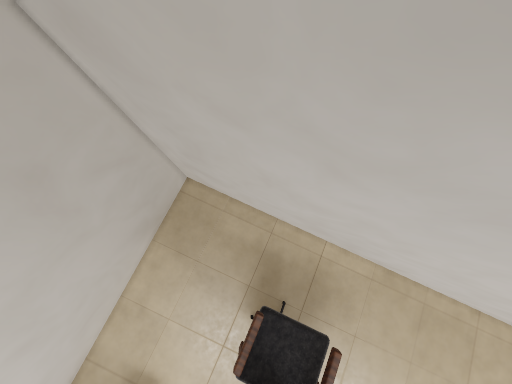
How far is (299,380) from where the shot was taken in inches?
58.28

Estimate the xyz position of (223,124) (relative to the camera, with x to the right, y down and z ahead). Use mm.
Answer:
(-120, -249, 736)

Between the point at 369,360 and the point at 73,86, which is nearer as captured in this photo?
the point at 73,86

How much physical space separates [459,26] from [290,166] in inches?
23.58

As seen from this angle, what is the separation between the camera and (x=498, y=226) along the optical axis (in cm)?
58.5

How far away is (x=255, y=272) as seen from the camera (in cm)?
213.5

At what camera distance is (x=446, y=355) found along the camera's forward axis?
6.748ft

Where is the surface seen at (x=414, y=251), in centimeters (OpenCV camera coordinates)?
(93.3, 35.0, 117.6)

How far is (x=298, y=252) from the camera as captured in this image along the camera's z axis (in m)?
2.203

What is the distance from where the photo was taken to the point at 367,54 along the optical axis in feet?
1.027

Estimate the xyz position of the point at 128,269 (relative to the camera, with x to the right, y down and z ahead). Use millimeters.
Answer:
(-1239, 753, 1942)

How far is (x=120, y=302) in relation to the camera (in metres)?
2.009

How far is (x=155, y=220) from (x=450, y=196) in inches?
85.54

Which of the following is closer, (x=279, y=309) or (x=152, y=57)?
(x=152, y=57)

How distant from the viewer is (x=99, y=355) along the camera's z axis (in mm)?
1903

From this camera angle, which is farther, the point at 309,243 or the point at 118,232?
the point at 309,243

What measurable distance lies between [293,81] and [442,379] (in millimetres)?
3196

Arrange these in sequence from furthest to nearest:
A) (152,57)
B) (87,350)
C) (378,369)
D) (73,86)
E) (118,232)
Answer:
(378,369)
(87,350)
(118,232)
(73,86)
(152,57)

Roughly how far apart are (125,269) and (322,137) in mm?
2135

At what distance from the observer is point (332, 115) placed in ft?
1.519

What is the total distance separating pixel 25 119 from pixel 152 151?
30.84 inches

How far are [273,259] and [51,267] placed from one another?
172.8 cm

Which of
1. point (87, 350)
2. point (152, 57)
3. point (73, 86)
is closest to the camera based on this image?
point (152, 57)
